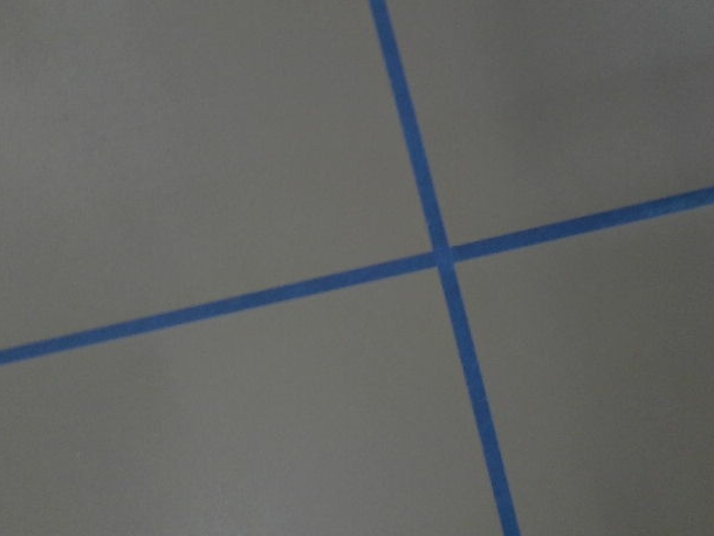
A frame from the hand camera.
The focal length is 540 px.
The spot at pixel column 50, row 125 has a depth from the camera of thirty-five centimetres.
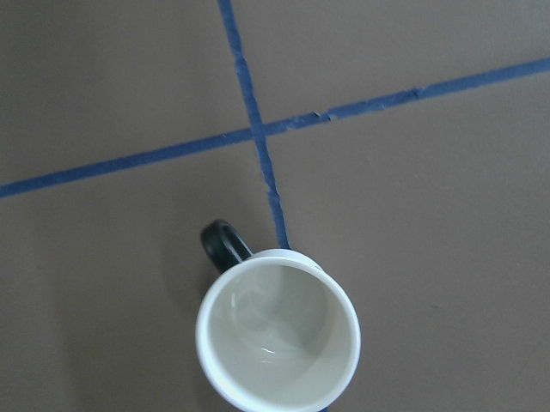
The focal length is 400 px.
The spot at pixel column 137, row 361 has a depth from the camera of thirty-two centimetres.
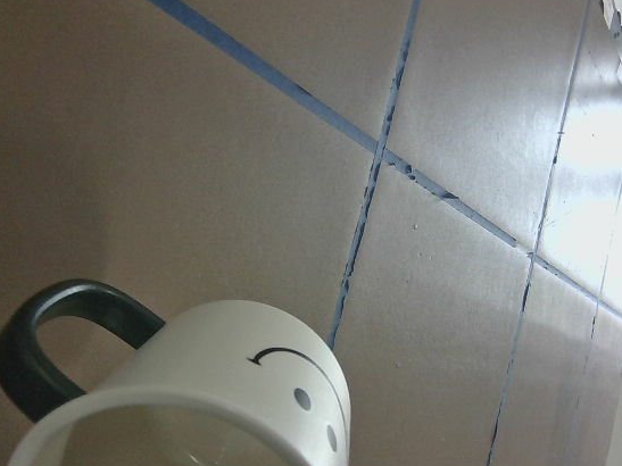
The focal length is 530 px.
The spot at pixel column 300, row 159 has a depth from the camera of thirty-five centimetres.
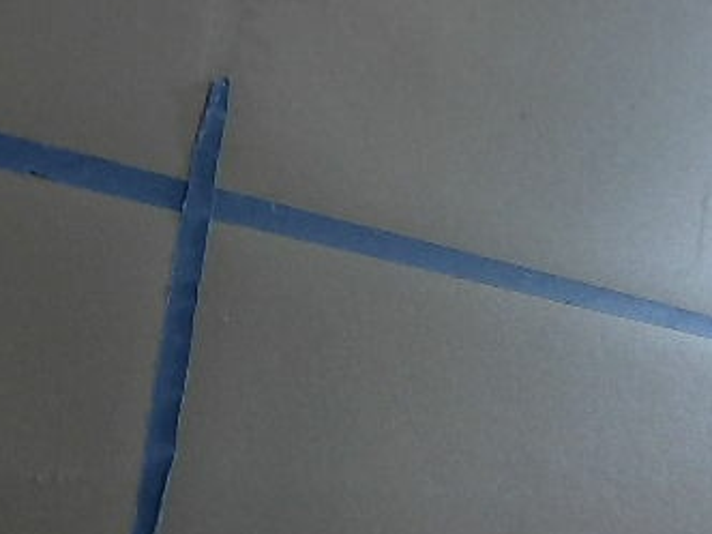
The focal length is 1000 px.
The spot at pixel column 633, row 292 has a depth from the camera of forty-two centimetres.
